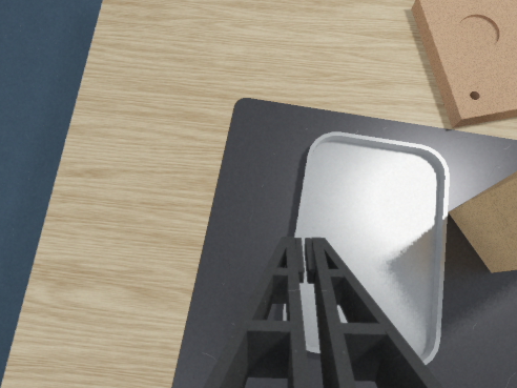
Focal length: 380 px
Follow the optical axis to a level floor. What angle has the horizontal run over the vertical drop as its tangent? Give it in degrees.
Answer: 16
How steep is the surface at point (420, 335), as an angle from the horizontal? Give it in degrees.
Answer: 0
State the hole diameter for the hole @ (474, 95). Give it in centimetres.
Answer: 1.0
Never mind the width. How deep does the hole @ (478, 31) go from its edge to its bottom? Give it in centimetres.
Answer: 0.4
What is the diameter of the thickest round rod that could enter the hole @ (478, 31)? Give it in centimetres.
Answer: 4.3
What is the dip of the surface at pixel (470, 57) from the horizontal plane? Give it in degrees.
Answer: 0
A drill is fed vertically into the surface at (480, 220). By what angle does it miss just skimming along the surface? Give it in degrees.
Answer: 0
